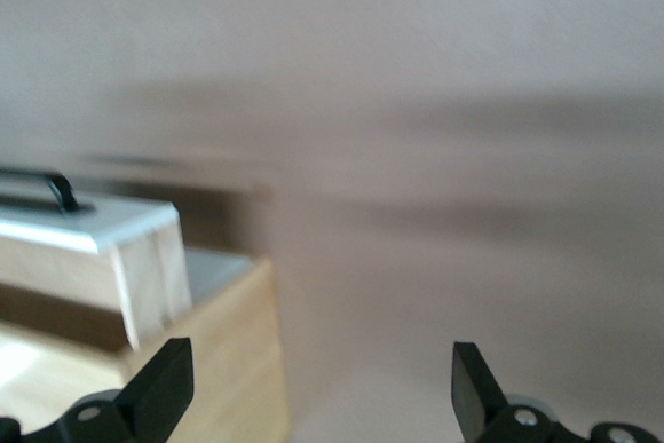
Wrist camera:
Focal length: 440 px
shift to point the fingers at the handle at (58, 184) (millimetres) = left 237, up 39
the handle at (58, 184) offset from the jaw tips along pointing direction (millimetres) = 214
